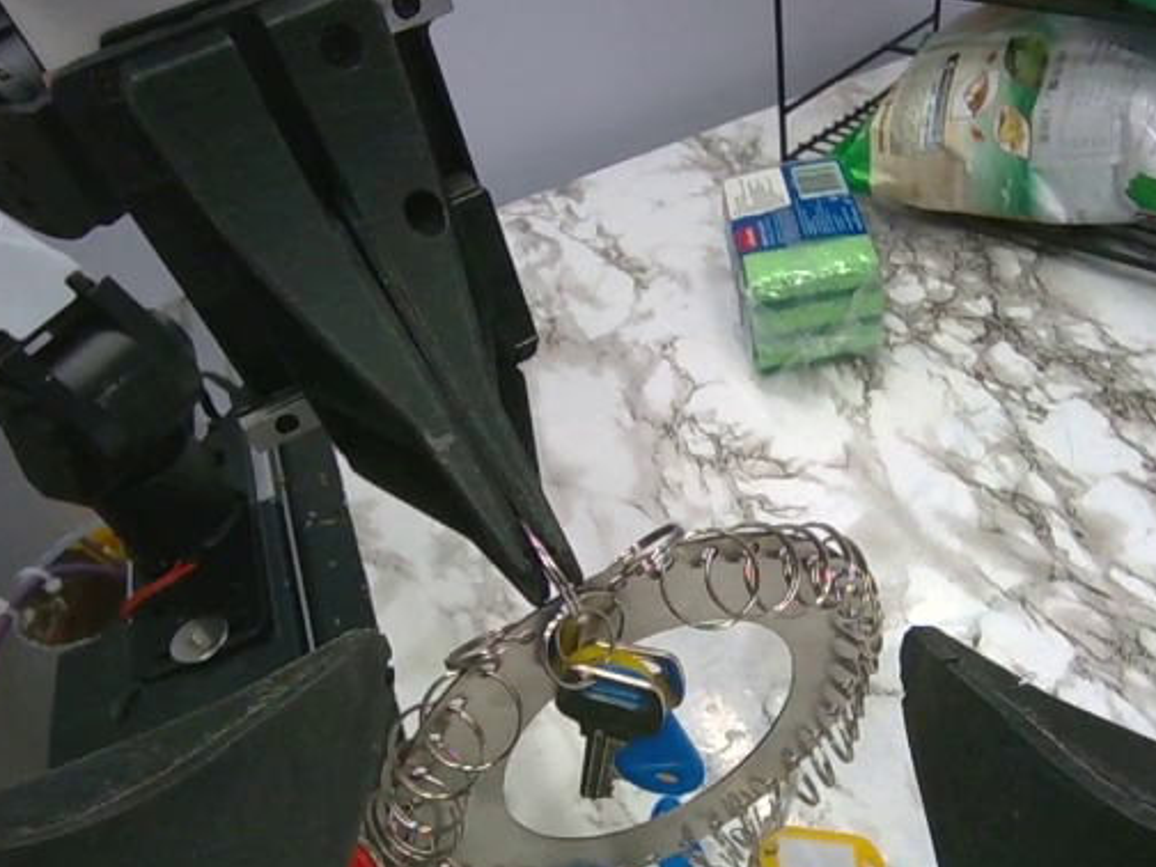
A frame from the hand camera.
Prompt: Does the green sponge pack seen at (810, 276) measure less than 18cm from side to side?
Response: yep

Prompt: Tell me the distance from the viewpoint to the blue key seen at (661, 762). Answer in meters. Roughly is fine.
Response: Somewhere near 0.22m.

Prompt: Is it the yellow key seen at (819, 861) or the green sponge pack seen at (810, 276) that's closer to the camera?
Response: The yellow key.

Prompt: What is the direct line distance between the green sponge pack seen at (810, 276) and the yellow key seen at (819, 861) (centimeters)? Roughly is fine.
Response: About 30cm.

